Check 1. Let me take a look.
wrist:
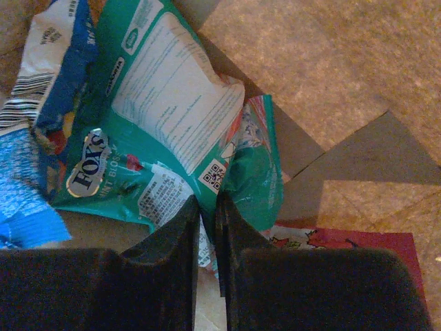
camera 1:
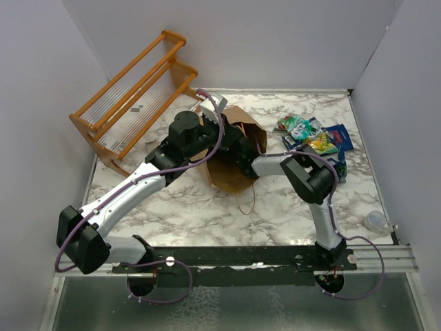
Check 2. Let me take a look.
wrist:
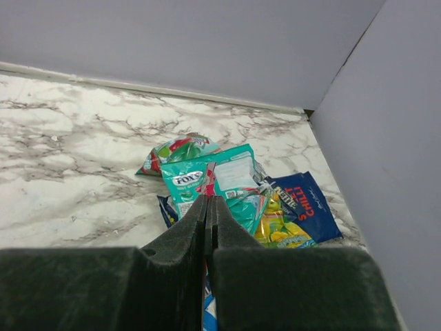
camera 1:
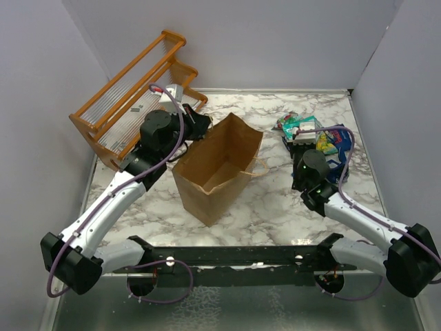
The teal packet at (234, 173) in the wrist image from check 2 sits 35.6 centimetres from the camera.
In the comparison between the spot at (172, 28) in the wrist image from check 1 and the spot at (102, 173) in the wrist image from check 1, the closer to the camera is the spot at (172, 28) in the wrist image from check 1.
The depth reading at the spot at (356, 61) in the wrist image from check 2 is 57.3 centimetres.
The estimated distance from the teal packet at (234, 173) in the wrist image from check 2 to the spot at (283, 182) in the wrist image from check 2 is 14.7 centimetres.
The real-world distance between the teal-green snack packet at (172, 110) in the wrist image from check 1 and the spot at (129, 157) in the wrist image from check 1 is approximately 4.2 centimetres.
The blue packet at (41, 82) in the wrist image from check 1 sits 12.0 centimetres from the camera.
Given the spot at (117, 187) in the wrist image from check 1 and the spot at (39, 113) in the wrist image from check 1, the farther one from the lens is the spot at (117, 187) in the wrist image from check 1.
